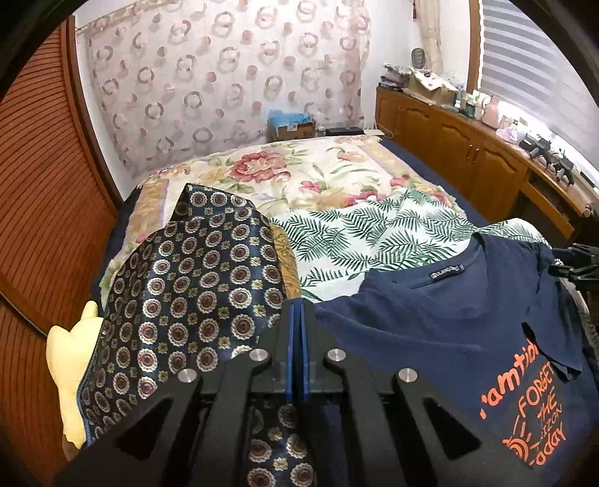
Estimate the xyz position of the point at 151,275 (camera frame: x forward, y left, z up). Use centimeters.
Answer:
(15.2, 11.4, -2.0)

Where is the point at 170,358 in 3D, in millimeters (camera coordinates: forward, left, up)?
(115, 79, -68)

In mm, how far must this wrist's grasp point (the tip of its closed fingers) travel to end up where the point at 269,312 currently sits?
20

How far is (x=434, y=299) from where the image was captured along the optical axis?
0.677ft

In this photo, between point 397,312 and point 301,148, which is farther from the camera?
point 301,148

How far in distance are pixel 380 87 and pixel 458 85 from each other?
0.737 m

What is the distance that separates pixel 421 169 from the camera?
38.00 inches

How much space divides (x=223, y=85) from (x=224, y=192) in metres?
1.690

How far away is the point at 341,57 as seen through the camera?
1354 millimetres

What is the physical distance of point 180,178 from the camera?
937mm

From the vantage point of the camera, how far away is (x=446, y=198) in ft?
2.569

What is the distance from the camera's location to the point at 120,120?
117.1 centimetres

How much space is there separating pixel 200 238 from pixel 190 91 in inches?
68.72

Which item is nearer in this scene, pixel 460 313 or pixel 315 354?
pixel 315 354

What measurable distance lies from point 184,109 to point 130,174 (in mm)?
731

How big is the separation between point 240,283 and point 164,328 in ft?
0.203

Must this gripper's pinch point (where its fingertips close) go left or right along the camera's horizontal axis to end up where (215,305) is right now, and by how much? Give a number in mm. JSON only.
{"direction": "left", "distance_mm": 53}

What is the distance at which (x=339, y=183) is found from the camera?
2.841 ft

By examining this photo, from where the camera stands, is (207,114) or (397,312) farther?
(207,114)

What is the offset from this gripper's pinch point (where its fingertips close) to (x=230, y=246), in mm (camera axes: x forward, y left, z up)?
(40, 51, 37)

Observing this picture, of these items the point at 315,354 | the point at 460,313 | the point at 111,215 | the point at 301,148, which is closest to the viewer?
the point at 315,354

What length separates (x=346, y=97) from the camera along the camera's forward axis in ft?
5.335

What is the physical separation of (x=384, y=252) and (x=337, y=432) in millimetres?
505

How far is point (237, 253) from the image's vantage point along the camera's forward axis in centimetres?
16.7

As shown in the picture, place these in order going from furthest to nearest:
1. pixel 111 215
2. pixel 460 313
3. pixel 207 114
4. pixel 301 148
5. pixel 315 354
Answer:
pixel 207 114 → pixel 301 148 → pixel 111 215 → pixel 460 313 → pixel 315 354

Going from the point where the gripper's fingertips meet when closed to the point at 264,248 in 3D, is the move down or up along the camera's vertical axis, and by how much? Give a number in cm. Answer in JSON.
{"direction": "up", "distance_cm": 3.5}

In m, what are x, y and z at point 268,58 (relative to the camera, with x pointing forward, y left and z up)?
(1.278, 0.215, 1.436)
